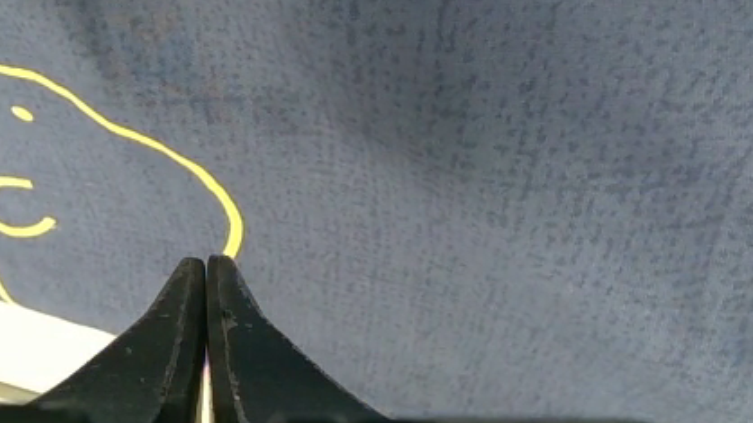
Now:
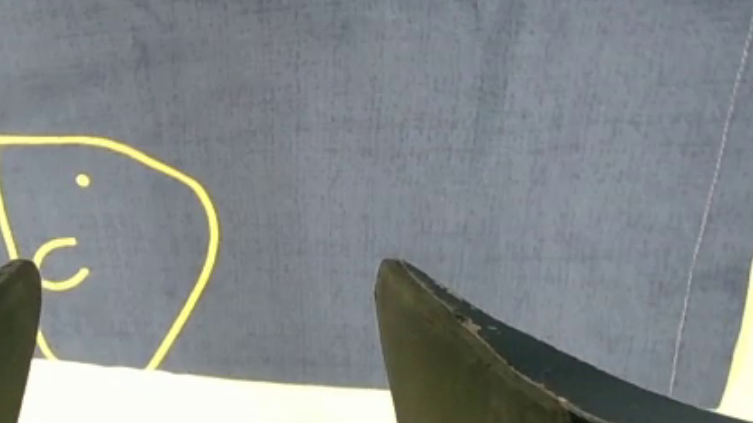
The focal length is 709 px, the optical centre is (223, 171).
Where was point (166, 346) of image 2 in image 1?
hidden
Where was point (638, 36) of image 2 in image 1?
out of view
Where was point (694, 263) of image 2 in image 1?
out of view
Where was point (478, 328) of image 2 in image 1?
on the gripper
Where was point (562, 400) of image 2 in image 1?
on the gripper
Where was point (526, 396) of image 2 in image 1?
on the gripper
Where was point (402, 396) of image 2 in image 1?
on the gripper
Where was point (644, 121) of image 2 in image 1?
out of view
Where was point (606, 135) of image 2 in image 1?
out of view
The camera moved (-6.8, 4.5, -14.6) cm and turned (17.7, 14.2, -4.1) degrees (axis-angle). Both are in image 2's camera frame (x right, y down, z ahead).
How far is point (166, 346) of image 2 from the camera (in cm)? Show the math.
Match in image 1: hidden, so can't triangulate
Depth ~ 37.1 cm
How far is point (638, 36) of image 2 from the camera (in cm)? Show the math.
Match in image 1: out of view, so can't triangulate
Depth ~ 24.7 cm
